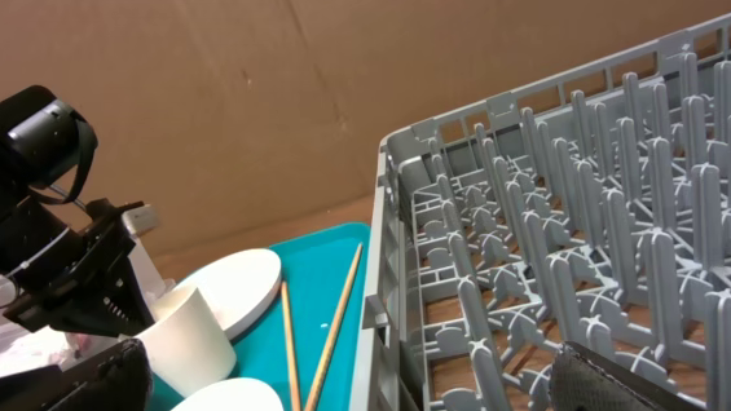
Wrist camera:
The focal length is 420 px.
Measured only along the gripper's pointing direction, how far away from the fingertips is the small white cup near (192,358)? Approx. 198 mm
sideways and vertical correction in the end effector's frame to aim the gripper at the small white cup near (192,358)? 135 mm left, then 193 mm down
